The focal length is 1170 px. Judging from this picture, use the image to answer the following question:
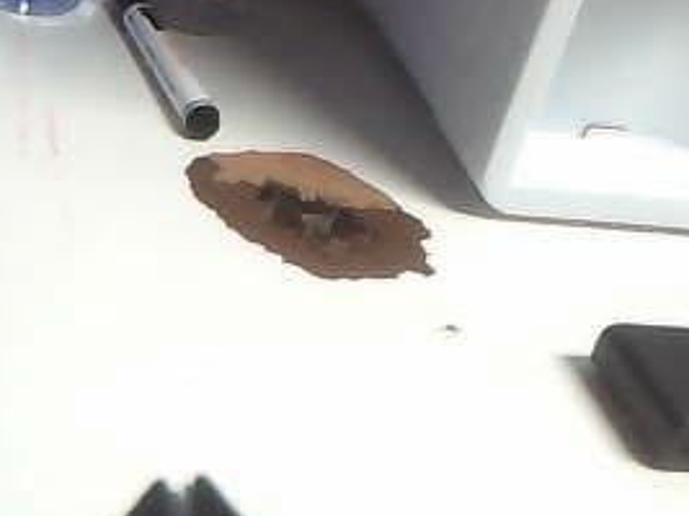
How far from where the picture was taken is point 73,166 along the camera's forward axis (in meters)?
0.451

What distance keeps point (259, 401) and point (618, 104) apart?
9.39 inches

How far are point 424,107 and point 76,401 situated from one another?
0.269 m

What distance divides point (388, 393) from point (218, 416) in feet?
0.194

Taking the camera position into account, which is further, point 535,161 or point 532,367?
point 535,161

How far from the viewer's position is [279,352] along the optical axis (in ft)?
1.262

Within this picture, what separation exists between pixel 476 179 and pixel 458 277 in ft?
0.164

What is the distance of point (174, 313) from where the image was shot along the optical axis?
0.388 m

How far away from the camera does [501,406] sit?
388 mm

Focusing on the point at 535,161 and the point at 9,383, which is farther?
the point at 535,161

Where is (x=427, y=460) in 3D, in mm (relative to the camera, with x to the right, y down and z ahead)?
(24, 60, 358)

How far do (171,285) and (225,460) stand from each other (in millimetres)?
85

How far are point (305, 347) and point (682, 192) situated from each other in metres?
0.198

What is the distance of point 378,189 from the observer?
486 mm

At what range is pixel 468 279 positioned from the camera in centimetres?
44.6

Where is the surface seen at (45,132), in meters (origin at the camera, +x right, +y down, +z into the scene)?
(-0.122, -0.051, 0.467)

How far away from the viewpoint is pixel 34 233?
0.407 m

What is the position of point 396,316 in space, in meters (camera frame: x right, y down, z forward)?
(0.018, 0.020, 0.416)

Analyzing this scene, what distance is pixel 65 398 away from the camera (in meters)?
0.342

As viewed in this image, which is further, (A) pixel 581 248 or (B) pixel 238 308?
(A) pixel 581 248

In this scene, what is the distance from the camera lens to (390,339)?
15.97 inches
